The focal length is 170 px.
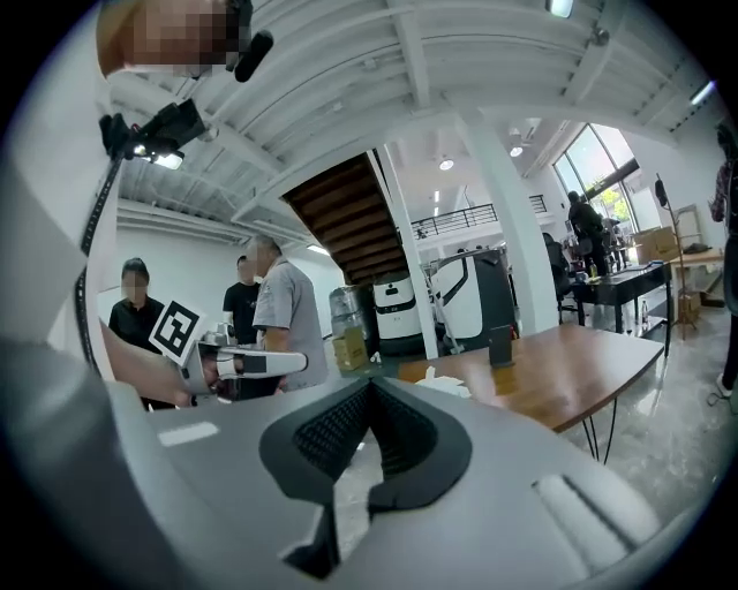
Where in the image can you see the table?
[577,367]

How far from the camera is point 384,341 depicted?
87.07 inches

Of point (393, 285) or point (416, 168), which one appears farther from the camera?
point (416, 168)

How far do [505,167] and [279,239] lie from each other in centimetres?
366.1

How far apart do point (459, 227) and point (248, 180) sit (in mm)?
5962

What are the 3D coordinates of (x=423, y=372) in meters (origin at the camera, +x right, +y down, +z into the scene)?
(0.231, 0.354, 0.708)

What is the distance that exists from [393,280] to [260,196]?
1951mm

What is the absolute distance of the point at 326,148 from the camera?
1.388 metres

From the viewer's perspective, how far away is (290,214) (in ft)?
7.927

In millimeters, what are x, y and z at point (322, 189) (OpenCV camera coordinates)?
(-635, -1340, 2028)

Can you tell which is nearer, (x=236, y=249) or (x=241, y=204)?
(x=241, y=204)

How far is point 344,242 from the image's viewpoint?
278.8 centimetres

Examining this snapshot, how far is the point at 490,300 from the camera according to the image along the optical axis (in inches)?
54.70

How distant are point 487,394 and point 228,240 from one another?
11.498 ft

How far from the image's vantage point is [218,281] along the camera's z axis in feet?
7.300

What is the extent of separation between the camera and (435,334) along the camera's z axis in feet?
4.706

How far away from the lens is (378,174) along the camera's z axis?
6.651ft

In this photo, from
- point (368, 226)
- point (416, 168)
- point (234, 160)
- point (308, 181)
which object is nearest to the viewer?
point (234, 160)

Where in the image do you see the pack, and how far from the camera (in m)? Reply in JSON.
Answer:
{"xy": [445, 383], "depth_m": 0.470}
